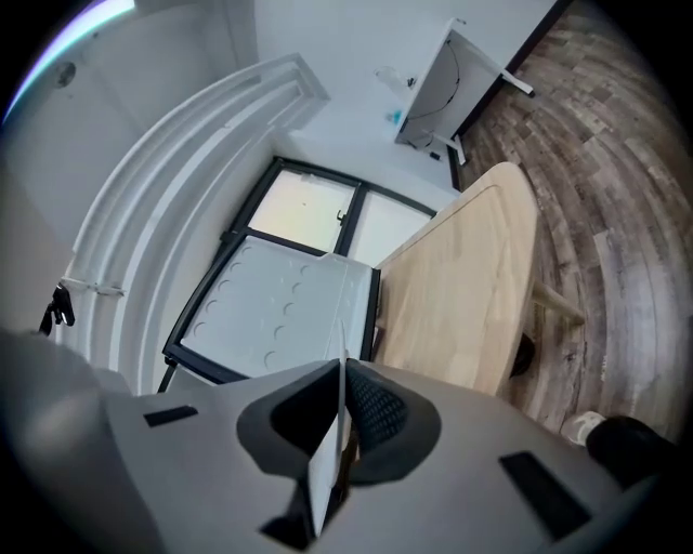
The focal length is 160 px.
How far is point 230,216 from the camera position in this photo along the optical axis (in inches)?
40.79

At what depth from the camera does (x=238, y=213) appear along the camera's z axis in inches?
43.09

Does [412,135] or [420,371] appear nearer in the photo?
[420,371]

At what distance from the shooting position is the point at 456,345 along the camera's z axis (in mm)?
174

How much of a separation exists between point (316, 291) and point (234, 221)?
1.129m

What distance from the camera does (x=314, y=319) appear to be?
373 mm

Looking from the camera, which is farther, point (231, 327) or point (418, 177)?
point (418, 177)

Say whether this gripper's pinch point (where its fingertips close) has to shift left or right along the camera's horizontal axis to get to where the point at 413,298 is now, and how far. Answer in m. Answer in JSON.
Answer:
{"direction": "right", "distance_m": 0.145}

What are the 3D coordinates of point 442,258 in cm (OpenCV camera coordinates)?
(16.9, -3.8, 26.2)

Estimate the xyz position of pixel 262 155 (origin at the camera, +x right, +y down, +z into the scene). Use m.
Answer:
(-0.701, -1.045, 1.092)

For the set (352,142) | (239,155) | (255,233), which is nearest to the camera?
(255,233)

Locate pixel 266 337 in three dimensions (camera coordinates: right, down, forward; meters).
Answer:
(-0.172, 0.126, 0.326)

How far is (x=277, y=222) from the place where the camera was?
3.857ft

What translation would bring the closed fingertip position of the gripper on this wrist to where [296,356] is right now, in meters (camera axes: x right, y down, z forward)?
(-0.099, 0.110, 0.213)

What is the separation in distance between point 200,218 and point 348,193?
1.147 metres

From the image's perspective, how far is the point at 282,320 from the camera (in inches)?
14.00

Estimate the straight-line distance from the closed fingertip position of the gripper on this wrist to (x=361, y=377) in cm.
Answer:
2.4

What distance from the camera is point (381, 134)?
126.1 cm

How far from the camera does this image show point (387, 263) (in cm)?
55.5

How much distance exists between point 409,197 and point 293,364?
1.556m

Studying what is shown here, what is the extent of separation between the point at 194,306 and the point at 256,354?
18.9 cm

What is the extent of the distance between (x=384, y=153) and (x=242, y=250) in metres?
1.400

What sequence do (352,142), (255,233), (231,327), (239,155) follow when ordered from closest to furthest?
(231,327) → (255,233) → (239,155) → (352,142)

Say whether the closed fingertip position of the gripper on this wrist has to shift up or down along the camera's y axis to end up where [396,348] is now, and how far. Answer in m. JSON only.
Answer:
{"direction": "down", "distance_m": 0.091}

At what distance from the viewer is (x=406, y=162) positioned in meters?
1.183

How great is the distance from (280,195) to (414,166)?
1168 mm

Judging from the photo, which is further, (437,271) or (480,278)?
(437,271)
